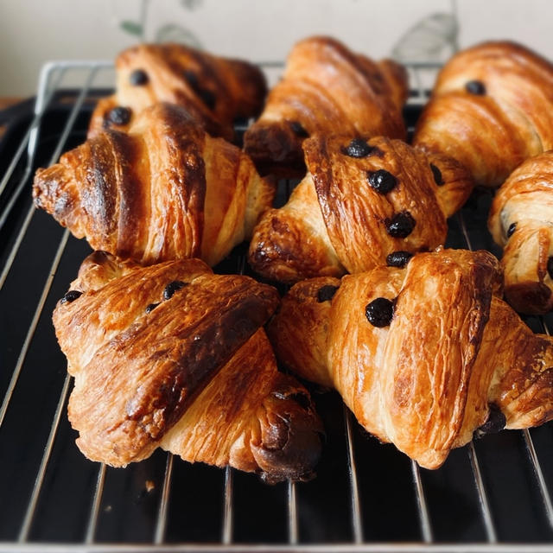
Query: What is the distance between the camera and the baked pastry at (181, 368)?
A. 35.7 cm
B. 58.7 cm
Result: A
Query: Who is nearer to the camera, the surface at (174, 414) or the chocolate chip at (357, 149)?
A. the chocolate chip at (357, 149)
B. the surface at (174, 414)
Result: B
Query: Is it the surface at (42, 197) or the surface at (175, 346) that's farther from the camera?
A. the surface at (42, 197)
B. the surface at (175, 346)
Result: A
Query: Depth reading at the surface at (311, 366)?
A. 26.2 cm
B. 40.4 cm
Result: B
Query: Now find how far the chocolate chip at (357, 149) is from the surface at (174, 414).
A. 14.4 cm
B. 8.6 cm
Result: A
